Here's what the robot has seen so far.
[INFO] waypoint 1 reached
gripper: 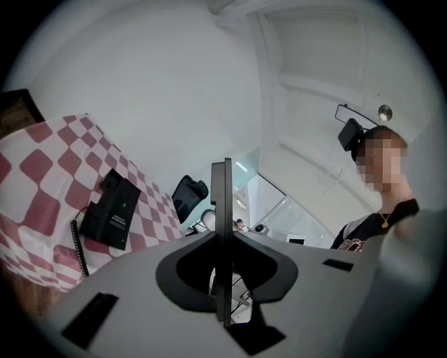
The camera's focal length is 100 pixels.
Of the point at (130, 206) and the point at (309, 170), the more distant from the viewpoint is the point at (309, 170).
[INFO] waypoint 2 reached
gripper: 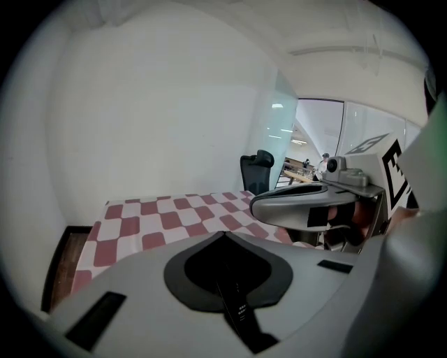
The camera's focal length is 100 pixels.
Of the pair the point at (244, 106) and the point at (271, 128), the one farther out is the point at (271, 128).
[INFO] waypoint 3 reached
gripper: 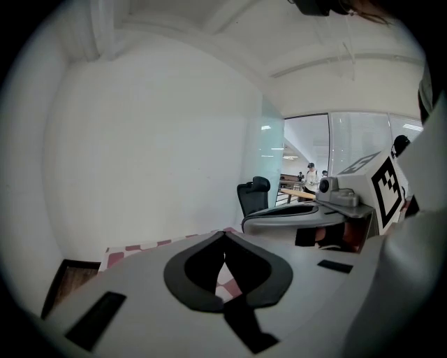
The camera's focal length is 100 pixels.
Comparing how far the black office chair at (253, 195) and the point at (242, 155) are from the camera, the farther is the point at (242, 155).
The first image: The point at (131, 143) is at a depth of 0.85 m.
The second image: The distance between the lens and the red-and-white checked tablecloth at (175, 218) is 0.35 m.
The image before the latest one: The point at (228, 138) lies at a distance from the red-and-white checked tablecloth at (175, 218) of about 1.02 m.
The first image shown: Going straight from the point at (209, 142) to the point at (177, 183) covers 0.75 m.
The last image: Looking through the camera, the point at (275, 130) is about 1.68 m away.
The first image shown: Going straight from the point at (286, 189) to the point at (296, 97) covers 1.95 m.
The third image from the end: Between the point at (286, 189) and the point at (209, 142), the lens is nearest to the point at (209, 142).
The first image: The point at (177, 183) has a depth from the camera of 1.46 m.
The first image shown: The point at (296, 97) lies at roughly 1.52 m from the camera.
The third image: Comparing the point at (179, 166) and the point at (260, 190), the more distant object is the point at (260, 190).
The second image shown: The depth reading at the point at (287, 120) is 1.54 m.
